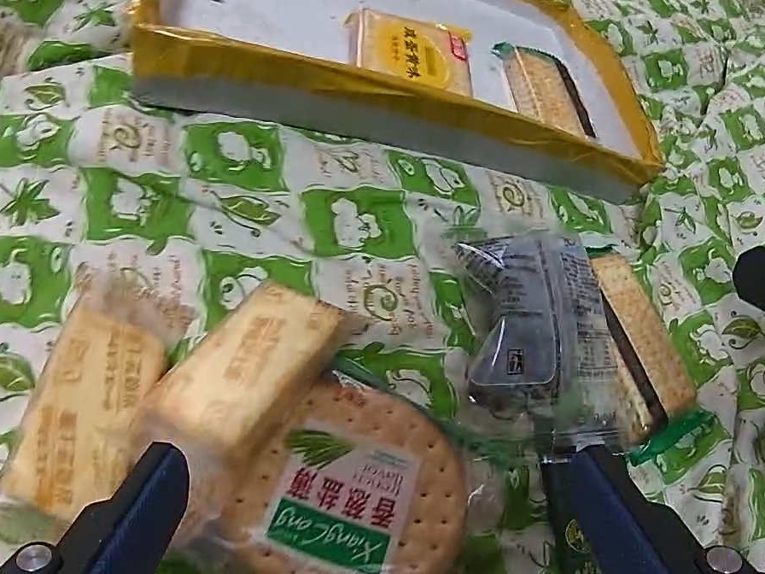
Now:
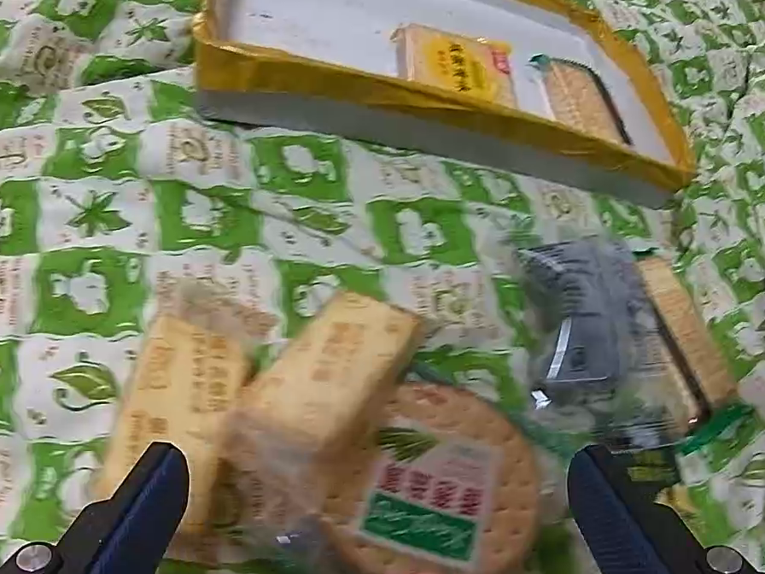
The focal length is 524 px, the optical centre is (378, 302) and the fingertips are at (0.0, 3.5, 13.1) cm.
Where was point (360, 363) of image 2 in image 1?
[275, 361]
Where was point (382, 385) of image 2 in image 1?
[297, 385]
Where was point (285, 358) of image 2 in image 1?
[198, 353]
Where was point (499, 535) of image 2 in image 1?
[415, 548]
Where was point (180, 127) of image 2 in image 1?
[115, 114]
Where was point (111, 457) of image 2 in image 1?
[21, 450]
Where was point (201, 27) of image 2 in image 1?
[137, 12]
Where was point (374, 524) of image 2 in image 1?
[279, 532]
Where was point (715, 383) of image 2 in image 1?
[672, 389]
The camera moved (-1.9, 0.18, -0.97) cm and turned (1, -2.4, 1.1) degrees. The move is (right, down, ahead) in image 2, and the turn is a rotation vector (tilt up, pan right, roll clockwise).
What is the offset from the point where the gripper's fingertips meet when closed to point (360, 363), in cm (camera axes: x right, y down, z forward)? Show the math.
In image 1: (275, 361)
Lens distortion: small
With the camera's turn undone = (275, 361) rotated by (-1, 2.4, -1.1) degrees = (299, 372)
Parallax in x = 299 - 360 = -61 px
Pixels from centre = 299 - 378 = -79 px
Depth = (focal length · move right - pixels from centre · move ahead) / parallax = (524 · (-1.9) - (-79) · (-0.97)) / (-61) = (-995.6 - 76.63) / (-61) = -1072.23 / (-61) = 17.6 cm
Right of the camera = (x - centre x) · depth / focal length = (360 - 378) · 17.6 / 524 = -0.6 cm
Down from the camera = (y - centre y) · depth / focal length = (363 - 302) · 17.6 / 524 = 2.0 cm
Offset = (right, down, depth) - fingertips = (-0.6, 2.0, 17.6) - (0.0, 3.5, 13.1) = (-0.6, -1.5, 4.5) cm
Would the fingertips close on that exact spot? no
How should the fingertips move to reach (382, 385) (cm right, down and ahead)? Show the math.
In image 1: (297, 385)
Lens distortion: small
With the camera's turn undone = (297, 385) rotated by (-1, 2.4, -1.1) degrees = (321, 395)
Parallax in x = 321 - 382 = -61 px
Pixels from centre = 321 - 378 = -57 px
Depth = (focal length · move right - pixels from centre · move ahead) / parallax = (524 · (-1.9) - (-57) · (-0.97)) / (-61) = (-995.6 - 55.29) / (-61) = -1050.89 / (-61) = 17.2 cm
Right of the camera = (x - centre x) · depth / focal length = (382 - 378) · 17.2 / 524 = 0.1 cm
Down from the camera = (y - centre y) · depth / focal length = (385 - 302) · 17.2 / 524 = 2.7 cm
Offset = (right, down, depth) - fingertips = (0.1, 2.7, 17.2) - (0.0, 3.5, 13.1) = (0.1, -0.8, 4.1) cm
Would the fingertips close on that exact spot? no
